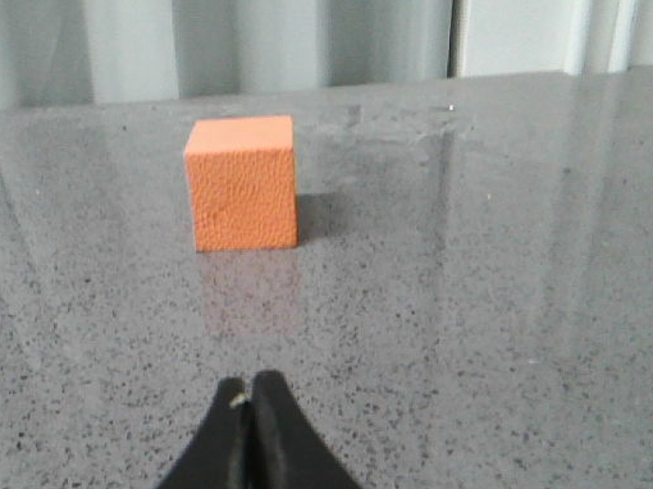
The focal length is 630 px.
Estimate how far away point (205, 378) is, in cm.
25.9
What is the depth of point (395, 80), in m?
0.701
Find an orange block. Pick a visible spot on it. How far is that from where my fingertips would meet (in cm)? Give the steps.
Where the fingertips would meet: pixel (264, 423), depth: about 11.7 cm
Orange block: pixel (240, 156), depth: about 33.7 cm
Forward = object depth - fingertip depth = 33.7 - 11.7 = 22.0 cm
Right of the fingertips: about -0.7 cm
Down from the fingertips: about -8.2 cm
Distance = sqrt(forward^2 + right^2 + down^2) = sqrt(22.0^2 + (-0.7)^2 + (-8.2)^2) = 23.5 cm
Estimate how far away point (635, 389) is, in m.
0.238
